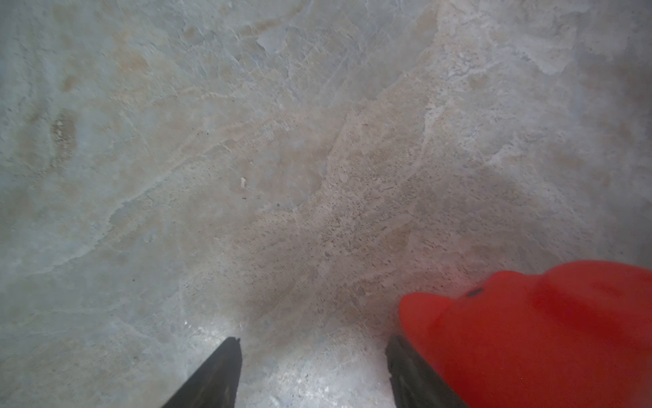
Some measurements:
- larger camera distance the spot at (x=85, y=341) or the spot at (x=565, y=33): spot at (x=565, y=33)
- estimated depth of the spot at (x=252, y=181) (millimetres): 123
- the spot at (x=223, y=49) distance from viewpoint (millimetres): 125
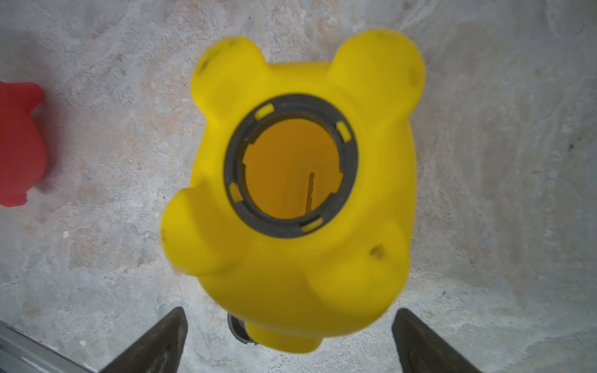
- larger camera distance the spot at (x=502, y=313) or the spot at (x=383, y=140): spot at (x=502, y=313)
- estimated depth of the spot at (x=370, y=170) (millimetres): 61
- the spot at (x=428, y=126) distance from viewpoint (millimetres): 142
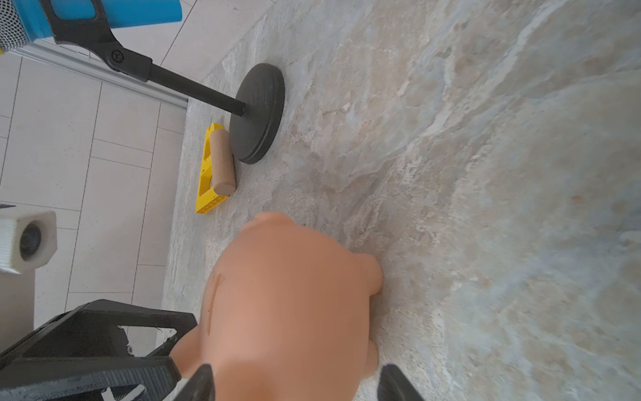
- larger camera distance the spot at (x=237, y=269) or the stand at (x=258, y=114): stand at (x=258, y=114)
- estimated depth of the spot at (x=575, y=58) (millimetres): 149
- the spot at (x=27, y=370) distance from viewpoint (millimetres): 135
